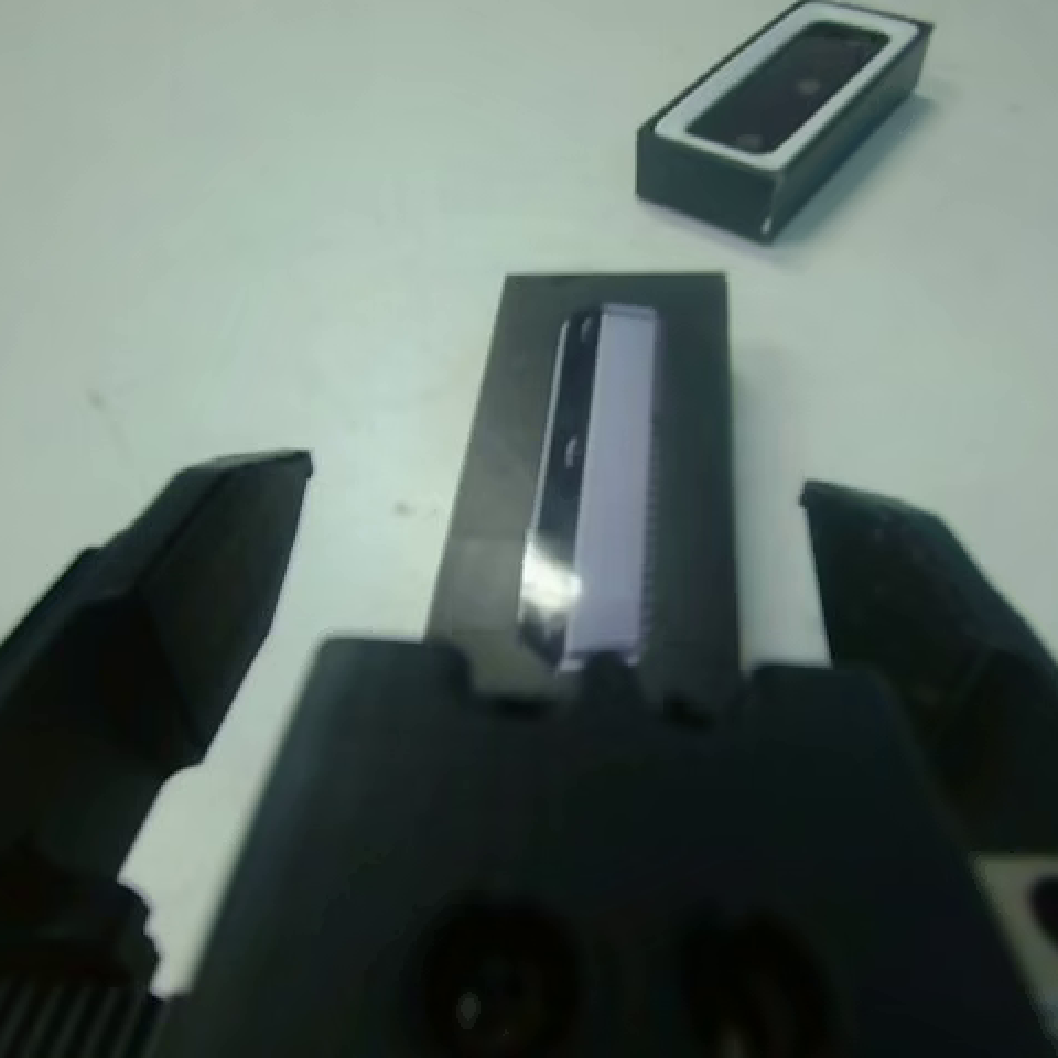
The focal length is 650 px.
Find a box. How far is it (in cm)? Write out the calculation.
Position in the image: (589, 541)
Endpoints: (457, 493), (730, 493)
Size in the image = 730 - 457 = 273 px
Physical size ≈ 5.5 cm
Depth = focal length * physical size / size in the image = 650 * 5.5 / 273 = 13.1 cm
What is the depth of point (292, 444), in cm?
17.8
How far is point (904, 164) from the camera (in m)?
0.21
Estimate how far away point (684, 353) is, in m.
0.15
